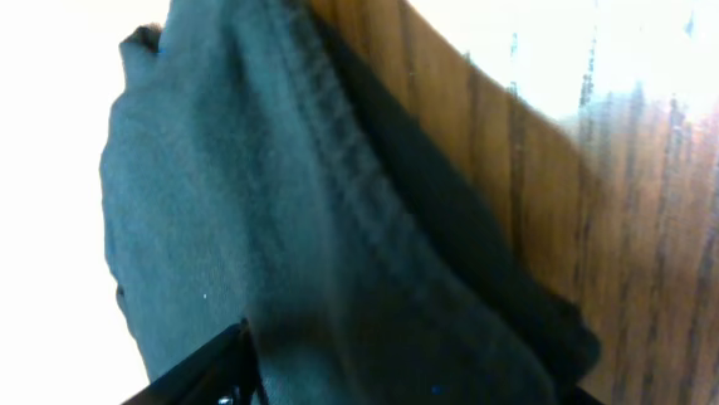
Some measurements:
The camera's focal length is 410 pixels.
Checking: how far is the spot at 308,272 from my camera right now? -> 3.2 inches
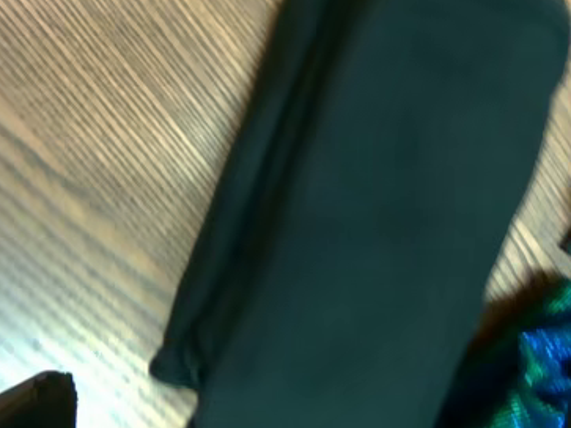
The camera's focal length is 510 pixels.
Checking: how far is the spot at 162,88 from my camera right now? -> 9.2 inches
